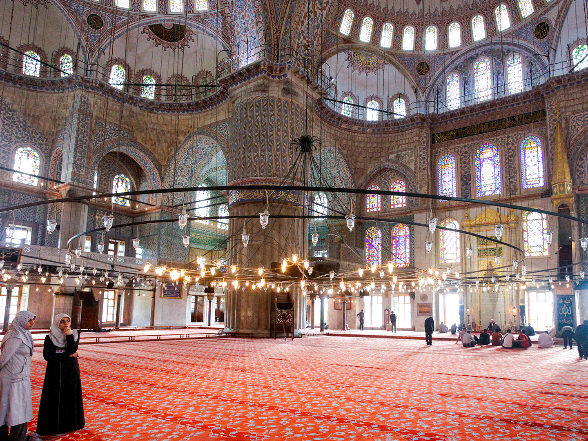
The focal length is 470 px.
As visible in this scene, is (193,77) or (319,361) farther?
(193,77)

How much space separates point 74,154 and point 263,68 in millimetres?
6912

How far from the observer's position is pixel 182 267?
625 inches

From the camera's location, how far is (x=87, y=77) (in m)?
16.1

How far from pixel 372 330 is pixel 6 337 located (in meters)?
15.6

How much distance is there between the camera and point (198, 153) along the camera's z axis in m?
18.3

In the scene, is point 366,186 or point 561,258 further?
point 366,186

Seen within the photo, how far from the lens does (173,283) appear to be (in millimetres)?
18484

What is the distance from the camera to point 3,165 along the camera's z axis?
1562cm

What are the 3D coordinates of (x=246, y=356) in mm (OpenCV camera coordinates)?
(-861, 2470, 8590)

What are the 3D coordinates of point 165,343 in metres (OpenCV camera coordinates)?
(-3.15, 3.04, 11.83)

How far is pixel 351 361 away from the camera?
802 cm

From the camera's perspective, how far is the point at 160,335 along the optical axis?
1442 cm

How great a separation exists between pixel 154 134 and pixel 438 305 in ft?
40.6

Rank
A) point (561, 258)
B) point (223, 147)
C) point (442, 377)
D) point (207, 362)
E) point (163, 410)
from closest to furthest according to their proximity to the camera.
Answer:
1. point (163, 410)
2. point (442, 377)
3. point (207, 362)
4. point (561, 258)
5. point (223, 147)

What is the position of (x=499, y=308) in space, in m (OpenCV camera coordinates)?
(7.03, 3.00, 15.53)

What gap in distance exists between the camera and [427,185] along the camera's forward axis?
56.2 ft

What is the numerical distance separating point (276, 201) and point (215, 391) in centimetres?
700

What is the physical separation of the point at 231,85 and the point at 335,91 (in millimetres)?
5239

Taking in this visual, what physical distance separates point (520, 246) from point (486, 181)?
8.97 feet

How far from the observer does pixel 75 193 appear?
609 inches

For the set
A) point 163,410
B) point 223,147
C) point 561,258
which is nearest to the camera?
point 163,410
